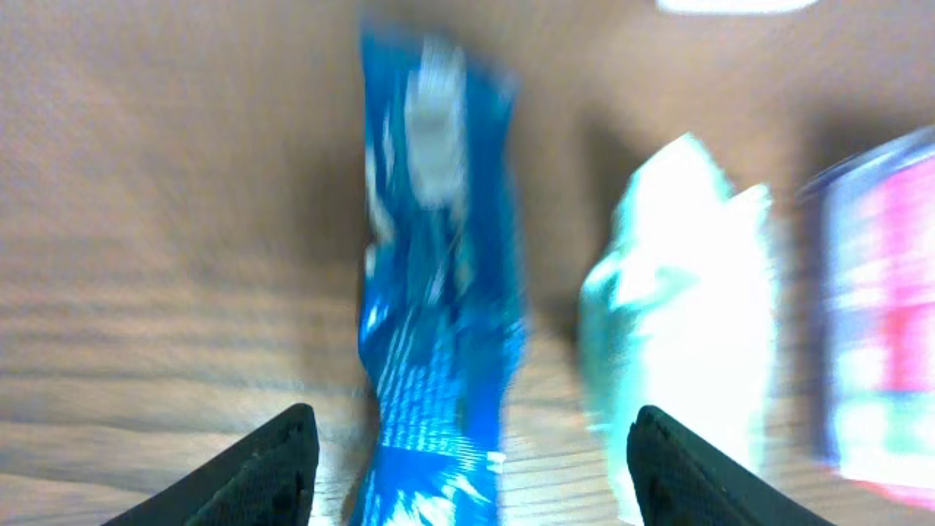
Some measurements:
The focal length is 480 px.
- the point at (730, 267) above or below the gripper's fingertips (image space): above
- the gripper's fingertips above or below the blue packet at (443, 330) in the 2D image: below
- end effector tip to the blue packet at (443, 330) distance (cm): 6
